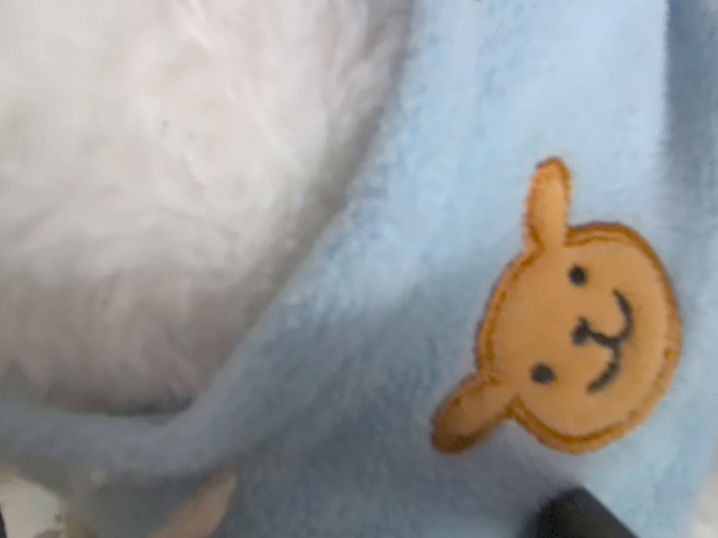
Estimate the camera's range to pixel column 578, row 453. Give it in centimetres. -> 9.9 centimetres
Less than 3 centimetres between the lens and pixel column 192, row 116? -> no
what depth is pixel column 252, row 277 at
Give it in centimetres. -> 7.3 centimetres
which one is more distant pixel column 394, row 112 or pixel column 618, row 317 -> pixel column 618, row 317
